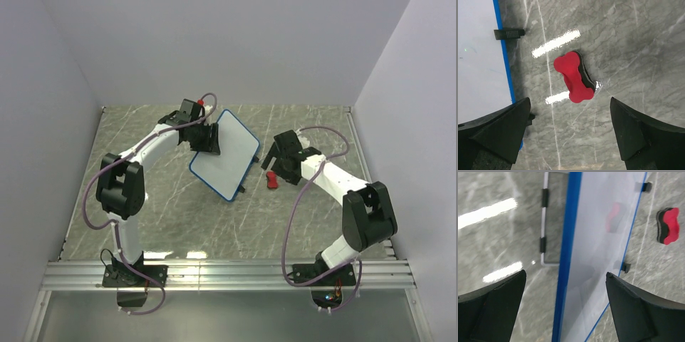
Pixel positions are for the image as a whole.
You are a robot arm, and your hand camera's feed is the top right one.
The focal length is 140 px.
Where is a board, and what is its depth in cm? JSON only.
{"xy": [479, 57], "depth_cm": 18.7}
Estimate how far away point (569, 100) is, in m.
0.23
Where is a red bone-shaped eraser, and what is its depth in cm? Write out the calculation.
Location: (574, 76)
Edge pixels: (564, 54), (586, 99)
Apparent span = sqrt((586 - 564)^2 + (99 - 54)^2) = 50 px
Real span: about 6.9 cm
Distance from the camera = focal length * real span / apparent span = 140 * 6.9 / 50 = 19.3 cm
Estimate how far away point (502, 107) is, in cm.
23.3
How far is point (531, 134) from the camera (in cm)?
28.3
